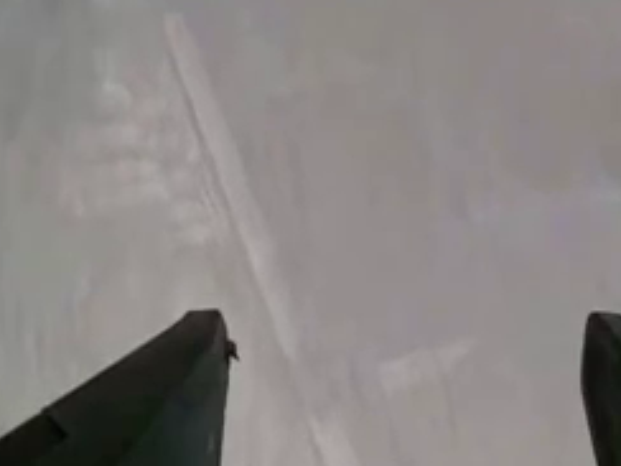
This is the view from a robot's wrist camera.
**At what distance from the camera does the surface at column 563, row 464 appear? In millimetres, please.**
267

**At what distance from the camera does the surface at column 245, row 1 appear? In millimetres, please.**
340

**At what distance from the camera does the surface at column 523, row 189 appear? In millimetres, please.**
320

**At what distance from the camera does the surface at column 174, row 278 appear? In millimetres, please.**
272

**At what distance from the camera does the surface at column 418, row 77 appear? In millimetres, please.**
339

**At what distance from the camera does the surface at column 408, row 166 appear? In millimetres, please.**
314

